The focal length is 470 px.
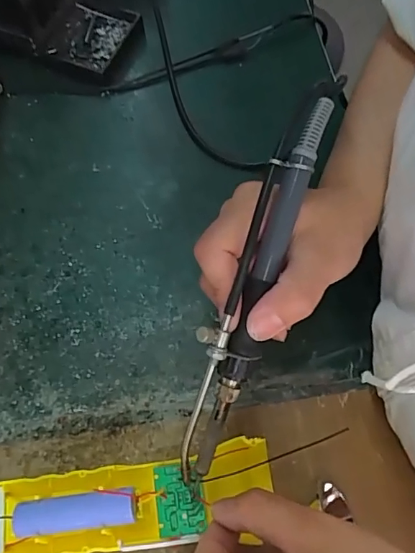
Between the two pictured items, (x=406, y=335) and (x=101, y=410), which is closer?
(x=406, y=335)

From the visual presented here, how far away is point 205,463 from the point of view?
0.810ft

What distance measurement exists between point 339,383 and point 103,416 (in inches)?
5.93

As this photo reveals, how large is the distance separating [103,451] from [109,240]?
0.144 metres

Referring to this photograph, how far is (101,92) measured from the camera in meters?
0.377

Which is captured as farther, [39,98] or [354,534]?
[39,98]

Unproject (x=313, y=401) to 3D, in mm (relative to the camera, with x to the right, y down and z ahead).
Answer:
(66, 78, 297)

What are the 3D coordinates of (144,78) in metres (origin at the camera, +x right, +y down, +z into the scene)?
(-0.052, -0.162, 0.385)

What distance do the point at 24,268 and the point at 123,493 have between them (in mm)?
166

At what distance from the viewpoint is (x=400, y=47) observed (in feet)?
0.995

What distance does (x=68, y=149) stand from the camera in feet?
1.192

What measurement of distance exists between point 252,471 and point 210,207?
18.4 cm

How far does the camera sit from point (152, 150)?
0.368 metres

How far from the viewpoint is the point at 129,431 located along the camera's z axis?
287 millimetres

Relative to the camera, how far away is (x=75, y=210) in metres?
0.345

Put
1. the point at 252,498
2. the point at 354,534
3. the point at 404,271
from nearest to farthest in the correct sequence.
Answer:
the point at 354,534 < the point at 252,498 < the point at 404,271

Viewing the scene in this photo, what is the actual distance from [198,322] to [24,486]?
0.143 metres

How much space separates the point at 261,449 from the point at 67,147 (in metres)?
0.260

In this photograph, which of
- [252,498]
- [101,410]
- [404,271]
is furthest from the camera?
[101,410]

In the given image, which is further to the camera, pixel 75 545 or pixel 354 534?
pixel 75 545

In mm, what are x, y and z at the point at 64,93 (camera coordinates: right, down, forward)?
(-115, -147, 376)

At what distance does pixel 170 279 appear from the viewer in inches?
13.14

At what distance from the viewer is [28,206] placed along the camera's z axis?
34.3cm
